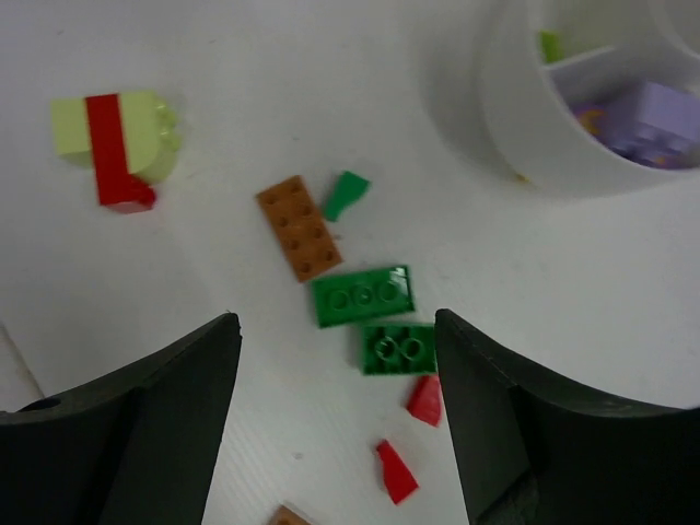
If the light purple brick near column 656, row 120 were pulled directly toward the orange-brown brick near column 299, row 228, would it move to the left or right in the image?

Left

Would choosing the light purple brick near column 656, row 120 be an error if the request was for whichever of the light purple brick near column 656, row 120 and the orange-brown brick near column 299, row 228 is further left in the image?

Yes

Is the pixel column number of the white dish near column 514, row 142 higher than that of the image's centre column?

Yes

